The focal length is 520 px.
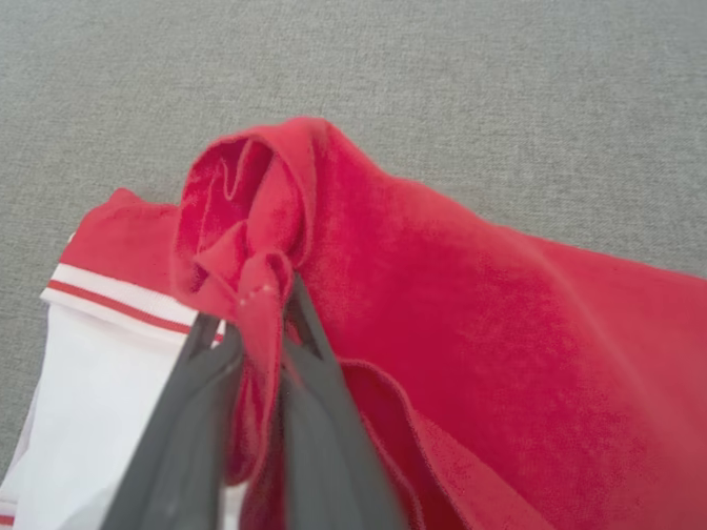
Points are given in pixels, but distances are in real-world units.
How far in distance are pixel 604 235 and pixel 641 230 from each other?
0.012 metres

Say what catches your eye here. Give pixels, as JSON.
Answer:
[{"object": "cloth", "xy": [257, 311]}]

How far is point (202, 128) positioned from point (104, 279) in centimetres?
8.9

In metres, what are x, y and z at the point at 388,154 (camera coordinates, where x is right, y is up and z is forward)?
(0.014, 0.047, 0.222)

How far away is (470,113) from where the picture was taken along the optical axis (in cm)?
23.0

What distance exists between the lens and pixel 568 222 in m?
0.199

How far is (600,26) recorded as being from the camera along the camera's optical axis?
0.828 feet

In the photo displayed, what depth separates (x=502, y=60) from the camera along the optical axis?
0.245m

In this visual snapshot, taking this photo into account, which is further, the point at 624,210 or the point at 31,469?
the point at 624,210

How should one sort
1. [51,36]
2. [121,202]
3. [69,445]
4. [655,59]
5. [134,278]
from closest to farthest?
[69,445], [134,278], [121,202], [655,59], [51,36]

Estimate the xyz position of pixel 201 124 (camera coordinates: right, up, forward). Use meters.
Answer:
(-0.073, 0.068, 0.240)

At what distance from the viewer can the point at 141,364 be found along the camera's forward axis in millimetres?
175

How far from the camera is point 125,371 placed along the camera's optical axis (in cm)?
17.5

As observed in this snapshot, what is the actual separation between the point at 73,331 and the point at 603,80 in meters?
0.241

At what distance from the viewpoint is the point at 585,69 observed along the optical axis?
23.7 centimetres

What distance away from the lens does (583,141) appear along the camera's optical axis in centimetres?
21.7

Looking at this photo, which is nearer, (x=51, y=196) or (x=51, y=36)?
(x=51, y=196)

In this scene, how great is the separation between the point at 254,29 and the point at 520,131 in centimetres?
15.2
